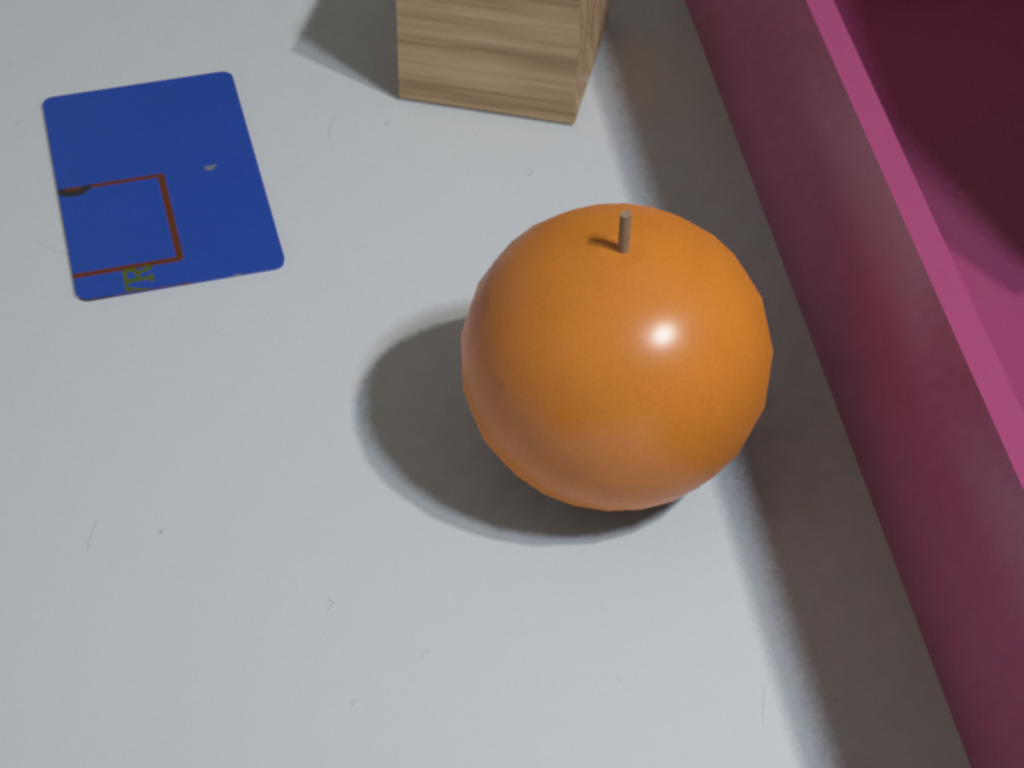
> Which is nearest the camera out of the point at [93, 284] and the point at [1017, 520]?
point at [1017, 520]
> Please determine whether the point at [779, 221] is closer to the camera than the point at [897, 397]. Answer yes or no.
No
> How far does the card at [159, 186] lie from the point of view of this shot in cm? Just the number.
54.6
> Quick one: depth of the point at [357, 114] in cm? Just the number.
57.0
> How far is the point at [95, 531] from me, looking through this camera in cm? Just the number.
46.3
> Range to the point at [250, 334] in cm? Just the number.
50.8
